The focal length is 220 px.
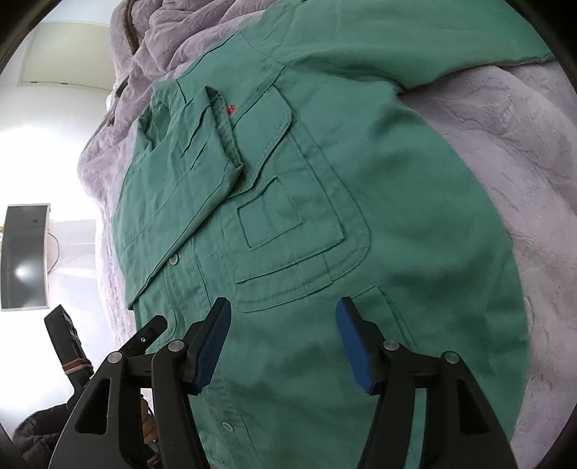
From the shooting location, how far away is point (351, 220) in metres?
0.128

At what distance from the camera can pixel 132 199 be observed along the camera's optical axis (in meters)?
0.313

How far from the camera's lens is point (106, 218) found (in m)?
0.488

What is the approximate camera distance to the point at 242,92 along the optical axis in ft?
0.579

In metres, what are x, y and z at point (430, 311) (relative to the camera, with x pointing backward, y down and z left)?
(-0.098, 0.035, -0.075)

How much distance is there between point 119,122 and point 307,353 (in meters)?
0.698

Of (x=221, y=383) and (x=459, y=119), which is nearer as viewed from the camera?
(x=459, y=119)

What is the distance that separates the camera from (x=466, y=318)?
0.083 metres

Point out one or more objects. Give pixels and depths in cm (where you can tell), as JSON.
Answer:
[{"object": "chest pocket", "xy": [299, 224], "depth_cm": 15.0}, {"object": "blanket", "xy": [523, 180]}, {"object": "shirt", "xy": [325, 180], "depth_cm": 13.7}, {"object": "dark screen", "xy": [25, 256]}]

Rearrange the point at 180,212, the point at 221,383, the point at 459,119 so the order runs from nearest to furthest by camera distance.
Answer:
1. the point at 459,119
2. the point at 221,383
3. the point at 180,212

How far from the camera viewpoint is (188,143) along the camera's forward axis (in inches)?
9.14

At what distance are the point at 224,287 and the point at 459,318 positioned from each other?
0.180 m

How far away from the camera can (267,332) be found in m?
0.161

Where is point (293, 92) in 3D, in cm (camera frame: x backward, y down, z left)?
(-14.5, -11.9, -0.5)

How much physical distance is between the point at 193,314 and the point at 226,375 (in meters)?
0.077

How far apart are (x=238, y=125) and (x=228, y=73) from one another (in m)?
0.083

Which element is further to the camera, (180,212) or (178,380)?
(180,212)

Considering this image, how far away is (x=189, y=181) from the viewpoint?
0.749ft
